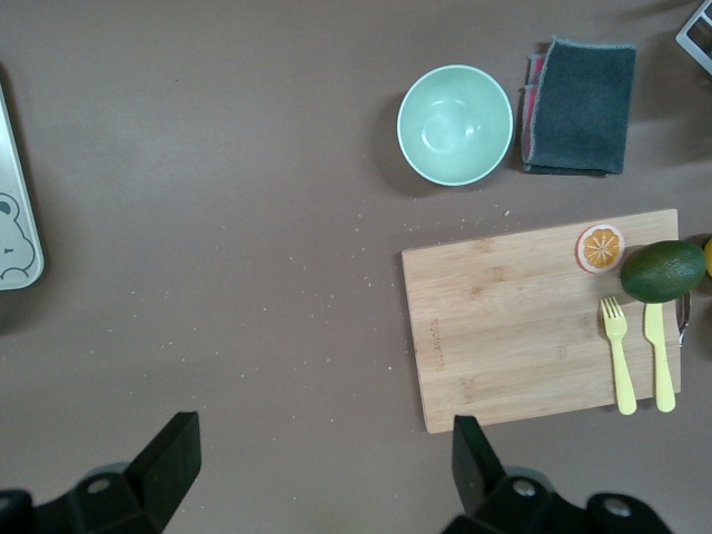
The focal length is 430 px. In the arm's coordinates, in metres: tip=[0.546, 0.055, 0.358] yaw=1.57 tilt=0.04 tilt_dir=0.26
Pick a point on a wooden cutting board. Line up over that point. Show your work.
Wooden cutting board: at (513, 347)
Spot straight below the gripper: (344, 273)
Gap right in the picture ≈ 0.206 m
Gap up in the picture ≈ -0.093 m
Picture right, in the arm's axes = (cos(yaw), sin(yaw)) = (cos(1.57), sin(1.57)) = (0.001, 1.000)
Picture up, in the arm's axes = (-sin(yaw), cos(yaw)) = (-1.000, 0.001)
Move = gap right × picture right + gap up × picture up = 0.206 × (0.001, 1.000) + (-0.093) × (-1.000, 0.001) = (0.093, 0.206) m
Goal = tip + move = (0.546, 0.055) + (0.093, 0.206) = (0.639, 0.261) m
Distance to move = √(0.093² + 0.206²) = 0.226 m
Lined up before the move (within 0.02 m)? 0.226 ≥ 0.02, so no
